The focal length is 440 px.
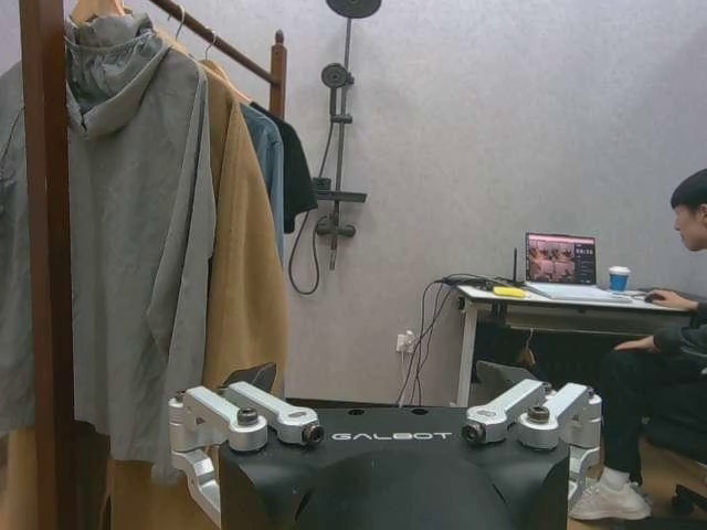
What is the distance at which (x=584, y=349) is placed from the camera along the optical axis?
5.827 feet

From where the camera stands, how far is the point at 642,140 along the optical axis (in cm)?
212.6

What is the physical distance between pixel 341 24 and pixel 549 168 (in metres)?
1.223

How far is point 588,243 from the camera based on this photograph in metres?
2.021

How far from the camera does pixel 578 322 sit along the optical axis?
176.7 cm

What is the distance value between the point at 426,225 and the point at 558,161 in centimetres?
72.0

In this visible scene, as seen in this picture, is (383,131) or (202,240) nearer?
(202,240)

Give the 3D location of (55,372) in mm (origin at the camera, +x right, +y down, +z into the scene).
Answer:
(-454, 156, 652)

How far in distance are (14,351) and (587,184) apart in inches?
90.87

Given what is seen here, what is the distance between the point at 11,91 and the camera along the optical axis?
0.724 m

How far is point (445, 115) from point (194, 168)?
5.666 feet

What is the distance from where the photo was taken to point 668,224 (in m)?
2.160

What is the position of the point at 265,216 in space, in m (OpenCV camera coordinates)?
(-0.154, -0.091, 0.746)

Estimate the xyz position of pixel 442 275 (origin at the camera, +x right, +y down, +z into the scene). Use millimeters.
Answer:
(439, 29, 2197)

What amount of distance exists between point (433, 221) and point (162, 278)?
5.591 ft

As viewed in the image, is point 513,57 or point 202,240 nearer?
point 202,240

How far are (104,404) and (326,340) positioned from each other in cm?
153.8

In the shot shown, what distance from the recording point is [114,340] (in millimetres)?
669

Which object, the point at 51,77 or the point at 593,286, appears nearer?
the point at 51,77

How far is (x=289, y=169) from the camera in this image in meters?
0.963

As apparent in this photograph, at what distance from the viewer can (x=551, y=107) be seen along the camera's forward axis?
2.106 meters
